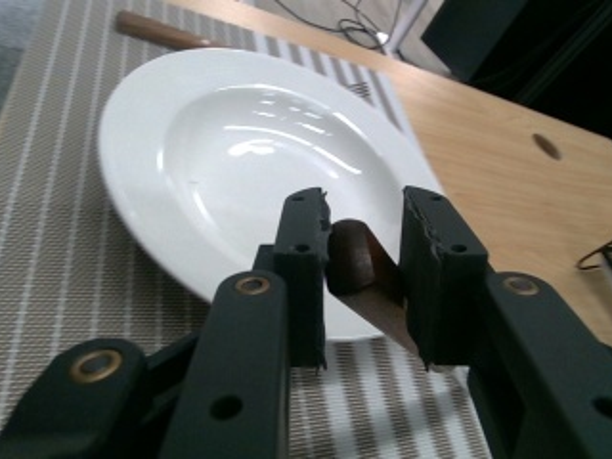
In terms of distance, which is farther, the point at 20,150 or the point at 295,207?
the point at 20,150

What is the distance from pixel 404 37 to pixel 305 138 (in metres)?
2.13

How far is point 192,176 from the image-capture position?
0.774ft

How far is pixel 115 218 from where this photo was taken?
213mm

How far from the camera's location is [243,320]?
0.07 meters

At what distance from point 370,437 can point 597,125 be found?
1692 mm

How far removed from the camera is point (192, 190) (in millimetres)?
230

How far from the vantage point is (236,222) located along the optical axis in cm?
23.3

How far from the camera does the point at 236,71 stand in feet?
0.90

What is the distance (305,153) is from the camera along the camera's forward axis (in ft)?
0.95

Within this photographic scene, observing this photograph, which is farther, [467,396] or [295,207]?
[467,396]

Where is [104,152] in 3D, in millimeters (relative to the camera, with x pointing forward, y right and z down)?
(189, -88, -34)

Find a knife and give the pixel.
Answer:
(364,278)

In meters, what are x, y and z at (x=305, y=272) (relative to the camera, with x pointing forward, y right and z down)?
(0.082, 0.000, 0.008)

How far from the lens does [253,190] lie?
0.25 m

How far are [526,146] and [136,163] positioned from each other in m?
0.47

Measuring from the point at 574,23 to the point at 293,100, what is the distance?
1.73m

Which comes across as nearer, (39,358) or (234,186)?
(39,358)
